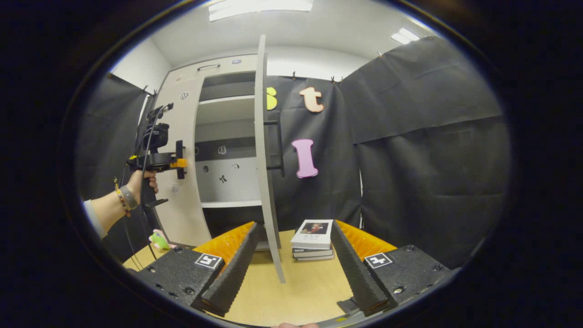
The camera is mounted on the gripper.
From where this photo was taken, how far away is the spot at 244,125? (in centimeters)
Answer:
about 73 centimeters
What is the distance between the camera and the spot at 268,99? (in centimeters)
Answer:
about 102 centimeters
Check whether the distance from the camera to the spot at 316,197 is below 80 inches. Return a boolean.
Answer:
true
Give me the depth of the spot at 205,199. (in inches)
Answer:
about 28 inches
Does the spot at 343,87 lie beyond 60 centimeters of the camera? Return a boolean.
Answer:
true
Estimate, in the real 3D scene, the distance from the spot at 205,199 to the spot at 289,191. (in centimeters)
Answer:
about 58 centimeters
